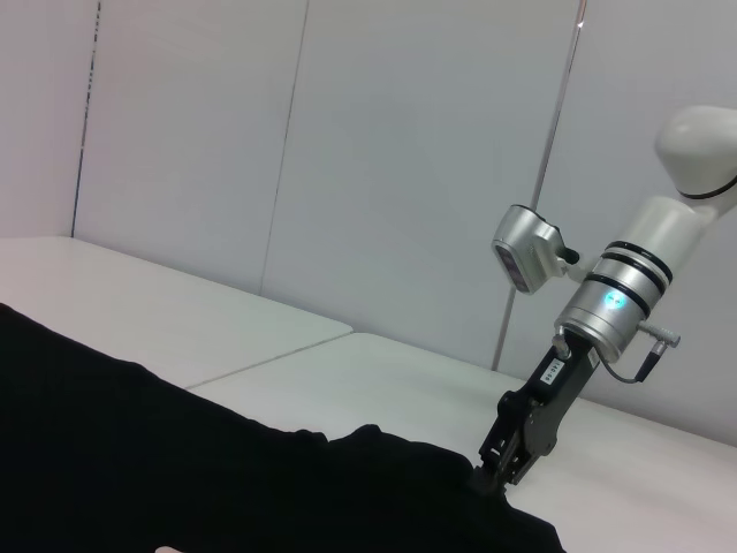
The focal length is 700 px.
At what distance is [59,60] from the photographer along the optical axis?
1.07 meters

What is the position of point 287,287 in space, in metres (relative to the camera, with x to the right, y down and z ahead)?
(-0.107, 0.009, 1.025)

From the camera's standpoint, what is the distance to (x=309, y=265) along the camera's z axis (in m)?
1.00

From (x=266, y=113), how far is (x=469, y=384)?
1.572 feet

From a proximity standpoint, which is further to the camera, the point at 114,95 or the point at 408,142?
the point at 114,95

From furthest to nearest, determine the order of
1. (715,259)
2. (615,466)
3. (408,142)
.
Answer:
(408,142)
(715,259)
(615,466)

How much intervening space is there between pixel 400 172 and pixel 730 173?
44.9 cm

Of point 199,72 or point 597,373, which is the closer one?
point 597,373

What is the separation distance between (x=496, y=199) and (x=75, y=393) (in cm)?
53.8

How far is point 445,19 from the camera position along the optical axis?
2.883 feet

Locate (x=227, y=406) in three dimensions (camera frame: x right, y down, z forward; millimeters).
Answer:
(-120, 112, 632)

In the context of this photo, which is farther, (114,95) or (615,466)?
(114,95)

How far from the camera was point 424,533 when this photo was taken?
0.47m

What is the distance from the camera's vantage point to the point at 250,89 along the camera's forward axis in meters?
1.01

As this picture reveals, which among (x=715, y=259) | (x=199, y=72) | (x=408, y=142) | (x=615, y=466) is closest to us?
(x=615, y=466)

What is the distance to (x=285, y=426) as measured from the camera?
0.61 meters

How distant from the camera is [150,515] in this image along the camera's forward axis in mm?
435

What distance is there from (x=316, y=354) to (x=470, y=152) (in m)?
0.32

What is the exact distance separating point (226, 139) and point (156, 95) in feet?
0.47

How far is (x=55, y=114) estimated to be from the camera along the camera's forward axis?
1.09 meters

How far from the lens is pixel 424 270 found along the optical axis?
0.93m

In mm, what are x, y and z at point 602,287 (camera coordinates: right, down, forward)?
(191, 5, 558)

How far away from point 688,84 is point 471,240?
29.7 cm
